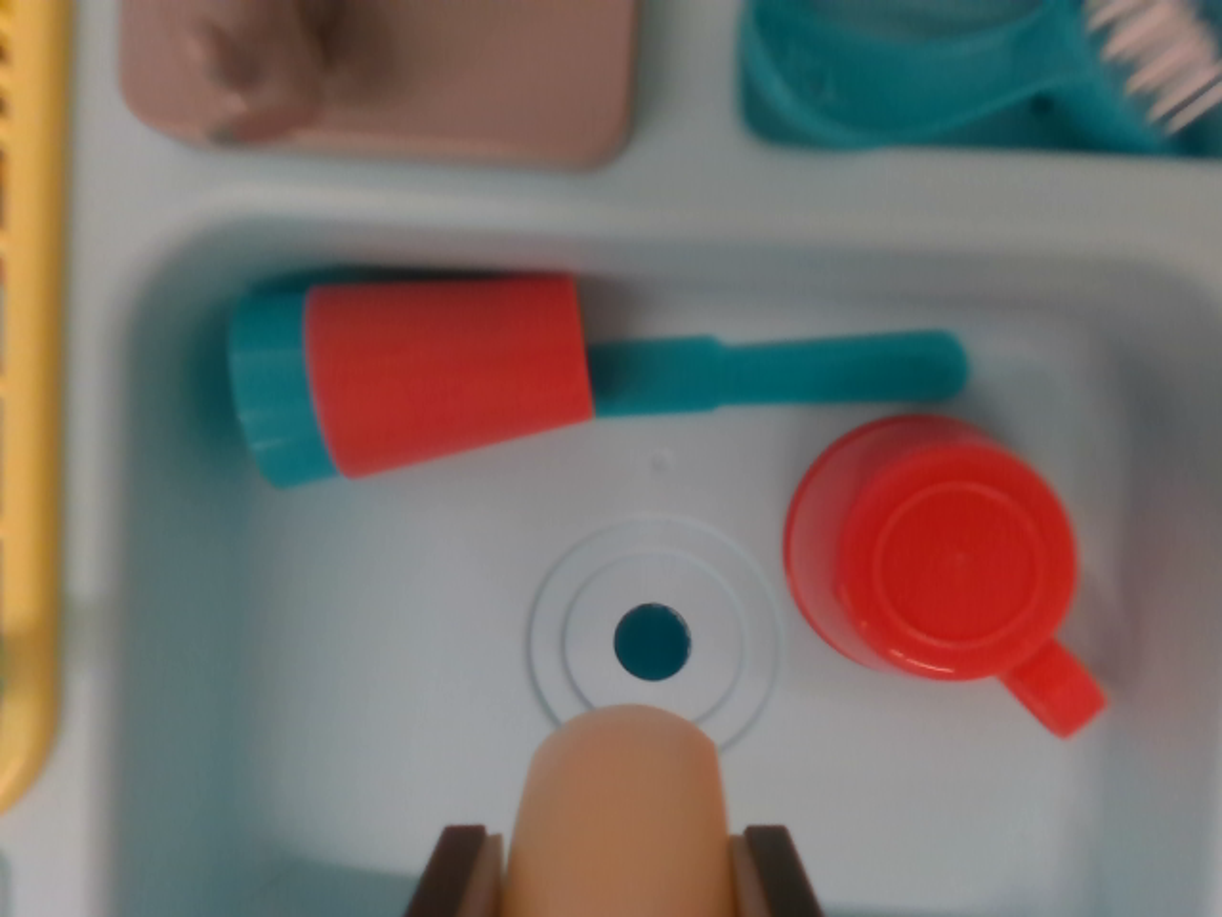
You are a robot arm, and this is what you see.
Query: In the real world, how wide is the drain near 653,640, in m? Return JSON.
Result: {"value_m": 0.017}
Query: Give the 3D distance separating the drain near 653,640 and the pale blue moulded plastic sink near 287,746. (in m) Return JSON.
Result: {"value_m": 0.088}
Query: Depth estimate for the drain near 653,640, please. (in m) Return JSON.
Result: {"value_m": 0.272}
